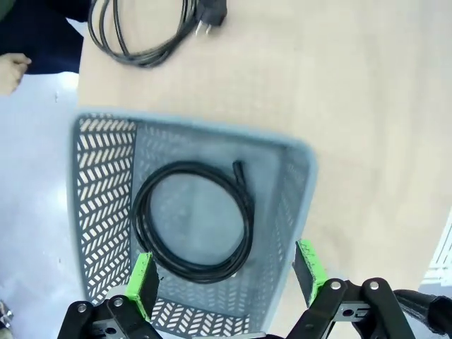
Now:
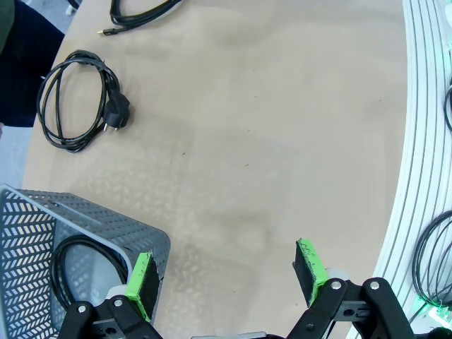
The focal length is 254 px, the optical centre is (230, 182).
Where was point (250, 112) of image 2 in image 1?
[358, 12]
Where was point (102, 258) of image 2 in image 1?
[208, 183]
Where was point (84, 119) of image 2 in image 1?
[159, 28]
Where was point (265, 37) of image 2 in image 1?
out of view
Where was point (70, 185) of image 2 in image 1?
[150, 106]
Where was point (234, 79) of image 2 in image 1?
out of view
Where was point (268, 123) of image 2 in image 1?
[376, 23]
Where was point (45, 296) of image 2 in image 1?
[125, 252]
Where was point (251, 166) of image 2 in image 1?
[368, 64]
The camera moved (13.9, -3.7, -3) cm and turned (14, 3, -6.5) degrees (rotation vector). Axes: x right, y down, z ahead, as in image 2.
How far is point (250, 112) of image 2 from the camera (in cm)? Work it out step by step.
In image 1: (358, 12)
Lens distortion: too large to triangulate
Depth ≈ 32.0 cm
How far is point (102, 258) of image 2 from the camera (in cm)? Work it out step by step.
In image 1: (208, 183)
Lens distortion: too large to triangulate
Depth ≈ 34.0 cm
